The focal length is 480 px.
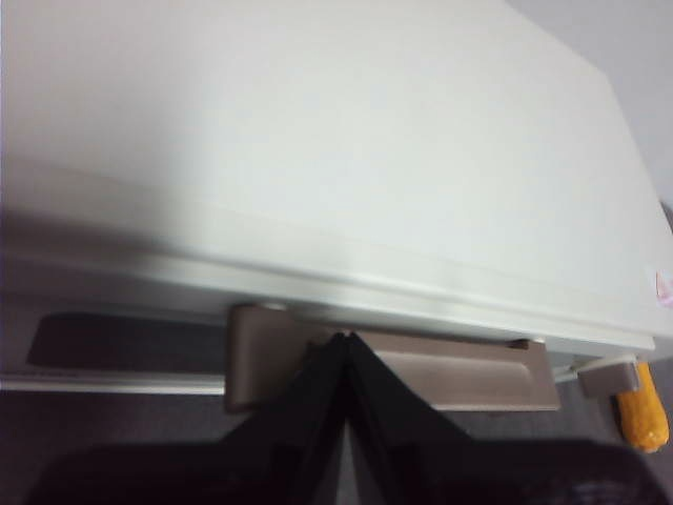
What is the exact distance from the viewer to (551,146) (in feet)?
0.778

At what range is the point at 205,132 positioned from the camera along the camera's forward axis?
0.410 ft

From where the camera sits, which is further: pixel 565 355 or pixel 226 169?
pixel 565 355

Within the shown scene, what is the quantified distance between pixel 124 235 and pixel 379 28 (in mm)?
136

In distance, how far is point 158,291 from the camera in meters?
0.117

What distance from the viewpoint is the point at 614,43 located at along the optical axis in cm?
60.0

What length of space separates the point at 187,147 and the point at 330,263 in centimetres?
4.7

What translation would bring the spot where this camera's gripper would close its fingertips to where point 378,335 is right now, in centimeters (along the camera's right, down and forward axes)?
(0.9, -0.5, 1.9)

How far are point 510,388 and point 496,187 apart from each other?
0.079 meters

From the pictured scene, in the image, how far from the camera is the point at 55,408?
0.814 feet

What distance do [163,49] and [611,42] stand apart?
64.0 cm

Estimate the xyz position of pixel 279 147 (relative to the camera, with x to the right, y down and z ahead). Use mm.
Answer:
(-19, -30, 137)

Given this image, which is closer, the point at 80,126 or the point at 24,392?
the point at 80,126

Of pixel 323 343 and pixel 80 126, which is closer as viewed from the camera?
pixel 80 126

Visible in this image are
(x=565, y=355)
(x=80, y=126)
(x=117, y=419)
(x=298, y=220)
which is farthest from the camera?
(x=117, y=419)

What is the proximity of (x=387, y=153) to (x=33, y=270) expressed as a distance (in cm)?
10.8

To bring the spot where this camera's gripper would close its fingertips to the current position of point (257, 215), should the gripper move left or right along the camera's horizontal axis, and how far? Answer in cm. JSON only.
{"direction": "left", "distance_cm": 2.4}

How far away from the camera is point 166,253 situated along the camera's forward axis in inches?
4.32

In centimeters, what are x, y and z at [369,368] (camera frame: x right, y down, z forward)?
(0.6, 2.6, 10.7)

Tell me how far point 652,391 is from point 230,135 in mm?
570

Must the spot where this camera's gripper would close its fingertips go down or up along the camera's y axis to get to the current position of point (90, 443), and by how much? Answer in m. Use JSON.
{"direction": "down", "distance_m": 0.070}

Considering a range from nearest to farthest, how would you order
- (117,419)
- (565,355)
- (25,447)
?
(565,355), (25,447), (117,419)

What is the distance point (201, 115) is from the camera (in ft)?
0.415

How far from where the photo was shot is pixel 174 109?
123 mm

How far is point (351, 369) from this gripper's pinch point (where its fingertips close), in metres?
0.015

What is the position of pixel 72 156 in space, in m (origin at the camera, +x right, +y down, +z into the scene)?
(-0.059, -0.021, 0.104)

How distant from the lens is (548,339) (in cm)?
18.6
